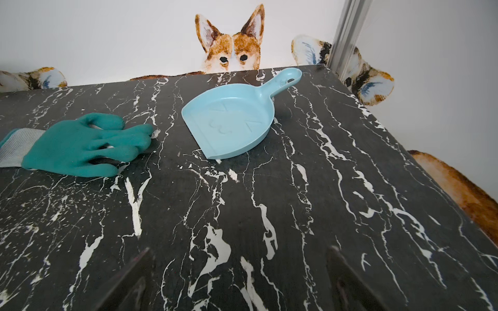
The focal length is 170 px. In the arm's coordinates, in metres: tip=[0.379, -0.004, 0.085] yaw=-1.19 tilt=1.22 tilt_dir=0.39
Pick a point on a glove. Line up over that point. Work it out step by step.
Glove: pixel (59, 149)
Spot straight below the gripper: (246, 285)
Gap right in the image ~ -0.247 m
Gap up in the image ~ 0.137 m
Image right, in the arm's axes = (cos(yaw), sin(yaw)) = (cos(-1.19), sin(-1.19)) = (0.372, -0.928)
Image up, in the arm's axes = (-sin(yaw), cos(yaw)) = (0.928, 0.372)
Move = gap right * image right + gap up * image up = -0.247 * (0.372, -0.928) + 0.137 * (0.928, 0.372) = (0.035, 0.280) m
Goal = tip + move = (0.379, -0.004) + (0.035, 0.280) = (0.414, 0.276) m
Distance to move = sqrt(0.035**2 + 0.280**2) = 0.282 m
Lined up already (within 0.02 m)? 0.282 >= 0.02, so no
